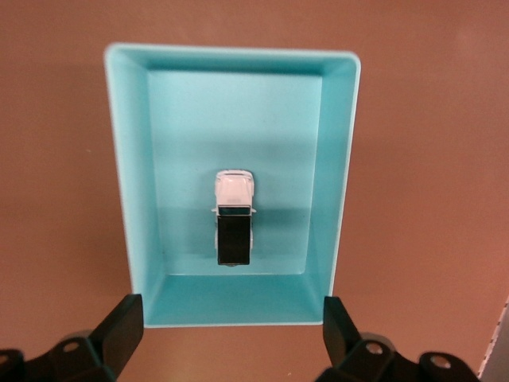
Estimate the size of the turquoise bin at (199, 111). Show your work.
Real size ~ 31.8 cm
Edges: (222, 324), (233, 48)
Size in pixels = sqrt((233 - 222)**2 + (324 - 48)**2) = 276 px
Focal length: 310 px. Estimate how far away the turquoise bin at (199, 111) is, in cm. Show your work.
Depth = focal length * real size / size in pixels = 310 * 31.8 / 276 = 35.7 cm
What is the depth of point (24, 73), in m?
0.368
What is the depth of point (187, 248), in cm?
45.6
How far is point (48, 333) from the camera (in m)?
0.493
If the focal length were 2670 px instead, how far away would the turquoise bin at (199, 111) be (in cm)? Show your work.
Depth = focal length * real size / size in pixels = 2670 * 31.8 / 276 = 307.6 cm
